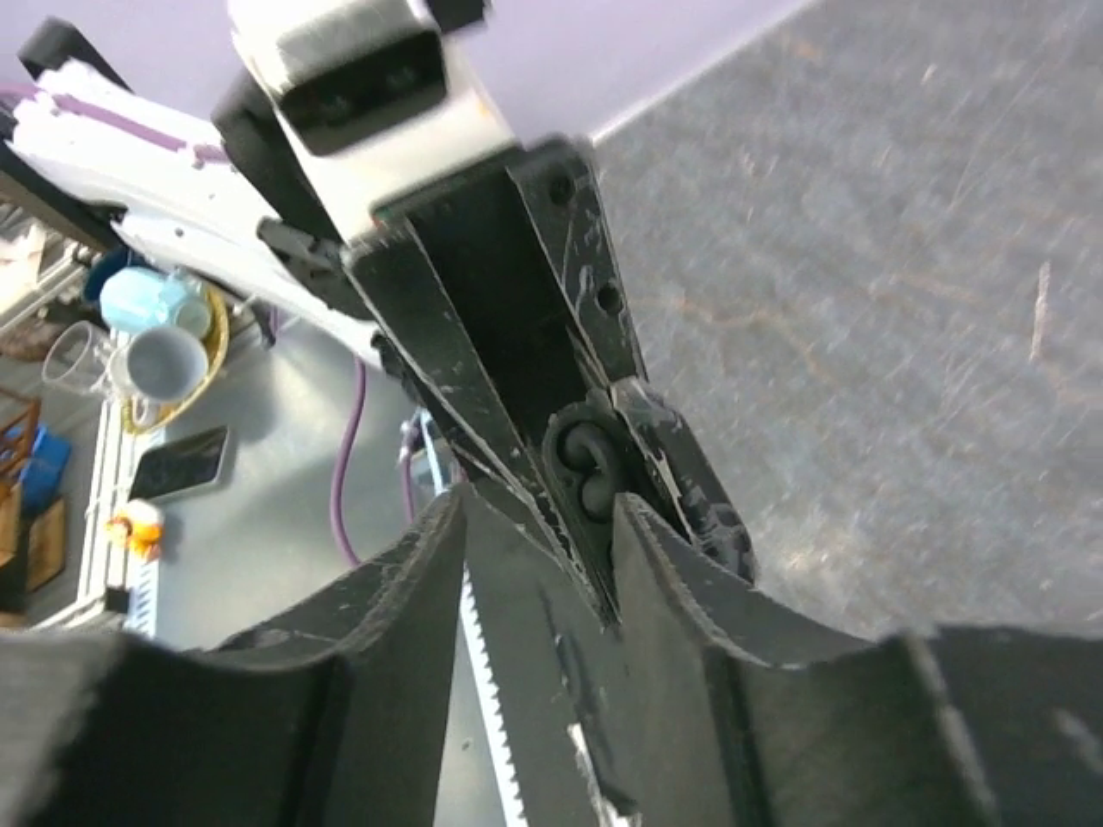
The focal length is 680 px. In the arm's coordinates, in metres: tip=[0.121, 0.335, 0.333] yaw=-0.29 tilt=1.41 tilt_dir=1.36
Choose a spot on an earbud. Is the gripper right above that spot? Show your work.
Earbud: pixel (590, 462)
Where the gripper would land: (604, 558)
Gap right in the image ≈ 0.001 m
Gap up in the image ≈ 0.024 m
Image right, in the arm's axes = (cos(yaw), sin(yaw)) = (cos(-0.29), sin(-0.29)) = (0.958, -0.286)
Image up, in the arm's axes = (-sin(yaw), cos(yaw)) = (0.286, 0.958)
Move = gap right × image right + gap up × image up = 0.001 × (0.958, -0.286) + 0.024 × (0.286, 0.958) = (0.008, 0.023) m
Goal = tip + move = (0.121, 0.335) + (0.008, 0.023) = (0.129, 0.358) m
Length of the move = √(0.008² + 0.023²) = 0.024 m
Lined up (within 0.02 m)? 0.024 ≥ 0.02, so no
